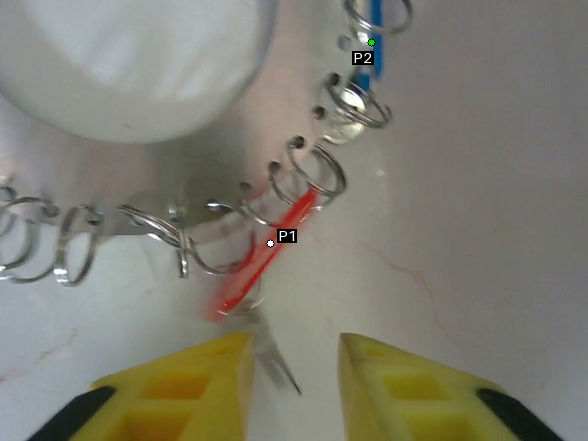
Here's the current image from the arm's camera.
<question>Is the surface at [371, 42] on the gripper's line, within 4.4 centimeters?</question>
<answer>Nope</answer>
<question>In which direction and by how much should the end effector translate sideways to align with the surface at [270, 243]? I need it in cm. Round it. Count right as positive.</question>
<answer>-1</answer>
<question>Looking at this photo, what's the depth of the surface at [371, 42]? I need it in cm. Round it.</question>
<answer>12</answer>
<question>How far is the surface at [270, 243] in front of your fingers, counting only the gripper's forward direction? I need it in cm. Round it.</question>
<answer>4</answer>
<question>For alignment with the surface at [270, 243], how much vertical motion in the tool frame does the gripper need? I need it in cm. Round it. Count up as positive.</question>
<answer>+1</answer>
